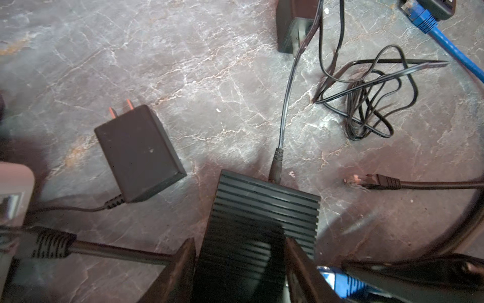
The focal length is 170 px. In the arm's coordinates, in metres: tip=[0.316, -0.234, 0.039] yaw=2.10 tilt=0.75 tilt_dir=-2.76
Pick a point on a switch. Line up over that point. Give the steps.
Switch: pixel (267, 199)
Going straight down, the gripper lands at: (238, 248)
Error right in the image: about 0.018 m
Error up in the image: about 0.024 m
Image right, in the arm's axes = (cos(yaw), sin(yaw)) = (cos(2.10), sin(2.10)) = (-0.505, 0.863)
Image up, in the arm's axes = (-sin(yaw), cos(yaw)) = (-0.863, -0.505)
Move = error right * image right + error up * image up = 0.018 * (-0.505, 0.863) + 0.024 * (-0.863, -0.505) = (-0.030, 0.003) m
Target = tip + move = (0.316, -0.234) + (-0.030, 0.003) = (0.286, -0.231) m
Length of the move = sqrt((-0.030)^2 + 0.003^2) = 0.030 m
Lined up before the move (within 0.02 m)? 0.030 >= 0.02, so no
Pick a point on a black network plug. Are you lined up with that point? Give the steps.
Black network plug: pixel (377, 181)
Going straight down, the gripper lands at: (238, 248)
Error right in the image: about 0.117 m
Error up in the image: about 0.037 m
Image right, in the arm's axes = (cos(yaw), sin(yaw)) = (cos(2.10), sin(2.10)) = (-0.505, 0.863)
Image up, in the arm's axes = (-sin(yaw), cos(yaw)) = (-0.863, -0.505)
Move = error right * image right + error up * image up = 0.117 * (-0.505, 0.863) + 0.037 * (-0.863, -0.505) = (-0.091, 0.082) m
Target = tip + move = (0.316, -0.234) + (-0.091, 0.082) = (0.225, -0.152) m
Length of the move = sqrt((-0.091)^2 + 0.082^2) = 0.122 m
Lined up (within 0.02 m)? 0.122 >= 0.02, so no
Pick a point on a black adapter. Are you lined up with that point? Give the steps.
Black adapter: pixel (139, 154)
Going straight down, the gripper lands at: (238, 248)
Error right in the image: about -0.060 m
Error up in the image: about 0.050 m
Image right, in the arm's axes = (cos(yaw), sin(yaw)) = (cos(2.10), sin(2.10)) = (-0.505, 0.863)
Image up, in the arm's axes = (-sin(yaw), cos(yaw)) = (-0.863, -0.505)
Move = error right * image right + error up * image up = -0.060 * (-0.505, 0.863) + 0.050 * (-0.863, -0.505) = (-0.013, -0.077) m
Target = tip + move = (0.316, -0.234) + (-0.013, -0.077) = (0.303, -0.311) m
Length of the move = sqrt((-0.013)^2 + (-0.077)^2) = 0.078 m
Lined up (within 0.02 m)? 0.078 >= 0.02, so no
